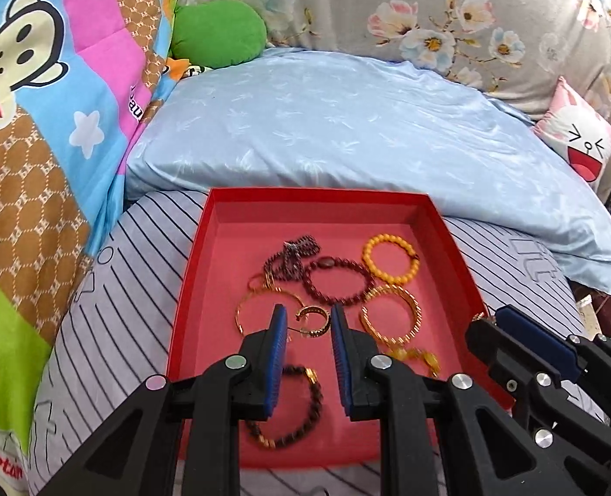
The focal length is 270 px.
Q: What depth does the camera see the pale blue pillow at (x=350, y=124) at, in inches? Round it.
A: 16 in
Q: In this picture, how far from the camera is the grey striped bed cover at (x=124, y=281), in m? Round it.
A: 0.23 m
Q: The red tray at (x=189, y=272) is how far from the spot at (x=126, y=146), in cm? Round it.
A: 26 cm
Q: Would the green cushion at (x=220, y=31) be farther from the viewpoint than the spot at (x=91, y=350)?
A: yes
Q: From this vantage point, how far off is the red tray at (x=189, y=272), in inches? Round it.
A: 8 in
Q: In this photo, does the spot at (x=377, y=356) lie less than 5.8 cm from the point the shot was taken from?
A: no
